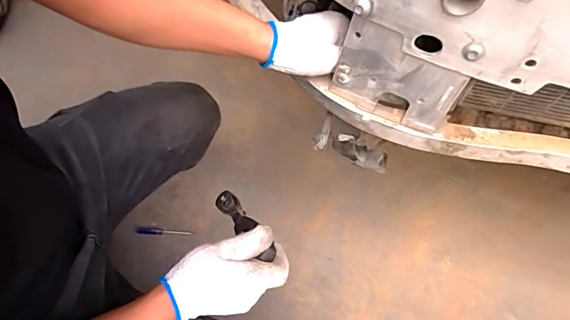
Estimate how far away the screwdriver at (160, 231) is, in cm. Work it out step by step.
Opposite edges: (135, 230), (192, 232)
Physical size across the line of sight ≈ 11.7 cm
Apparent size = √((192 - 135)² + (232 - 230)²) = 57 px
Focal length ≈ 420 px
Distance from the camera = focal length · physical size / apparent size = 420 · 11.7 / 57 = 86.2 cm
